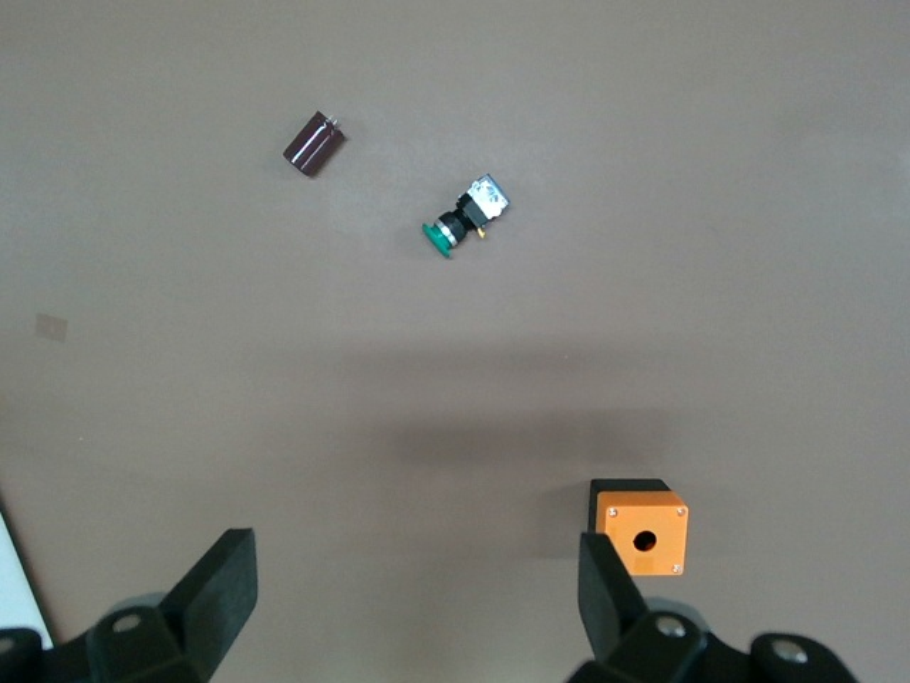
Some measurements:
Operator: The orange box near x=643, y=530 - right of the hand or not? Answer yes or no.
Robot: Yes
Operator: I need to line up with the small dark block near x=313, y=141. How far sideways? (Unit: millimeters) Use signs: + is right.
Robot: -115
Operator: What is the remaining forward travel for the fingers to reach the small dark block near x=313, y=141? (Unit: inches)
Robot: 13.8
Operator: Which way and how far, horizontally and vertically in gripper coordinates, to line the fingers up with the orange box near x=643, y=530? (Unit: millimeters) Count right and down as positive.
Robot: 187, 154
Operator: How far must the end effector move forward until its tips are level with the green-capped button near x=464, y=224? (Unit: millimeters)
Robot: 357
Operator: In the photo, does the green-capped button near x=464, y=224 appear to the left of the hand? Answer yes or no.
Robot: No
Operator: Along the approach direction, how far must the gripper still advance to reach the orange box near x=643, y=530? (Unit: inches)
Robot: 13.1
